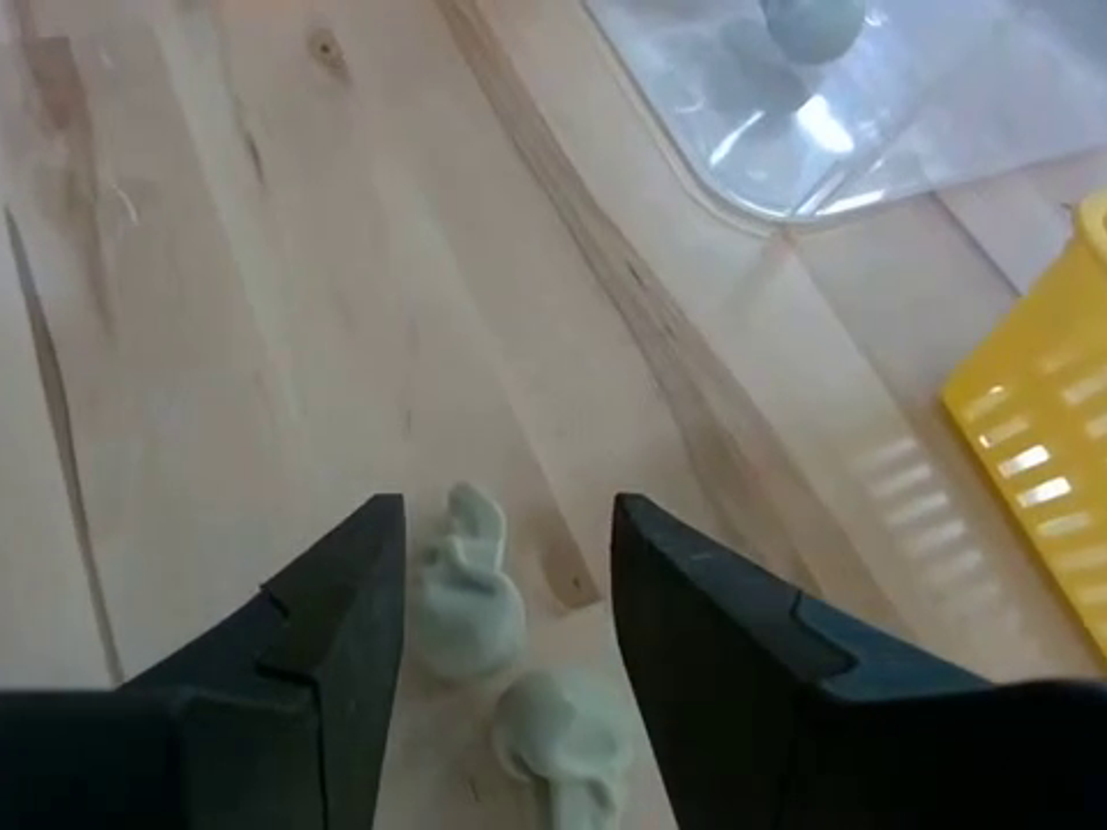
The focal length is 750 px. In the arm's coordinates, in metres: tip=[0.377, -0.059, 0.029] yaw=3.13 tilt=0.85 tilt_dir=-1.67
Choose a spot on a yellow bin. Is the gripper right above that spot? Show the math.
Yellow bin: pixel (1068, 400)
Spot straight below the gripper: (503, 574)
Error right in the picture ≈ 0.107 m
Error up in the picture ≈ 0.033 m
Picture right, in the arm's axes = (cos(yaw), sin(yaw)) = (cos(3.13), sin(3.13)) = (-1.000, 0.012)
Picture up, in the arm's axes = (-sin(yaw), cos(yaw)) = (-0.012, -1.000)
Move = error right × picture right + error up × picture up = 0.107 × (-1.000, 0.012) + 0.033 × (-0.012, -1.000) = (-0.107, -0.032) m
Target = tip + move = (0.377, -0.059) + (-0.107, -0.032) = (0.270, -0.091) m
Length of the move = √((-0.107)² + (-0.032)²) = 0.112 m
Lined up (within 0.02 m)? 0.112 ≥ 0.02, so no
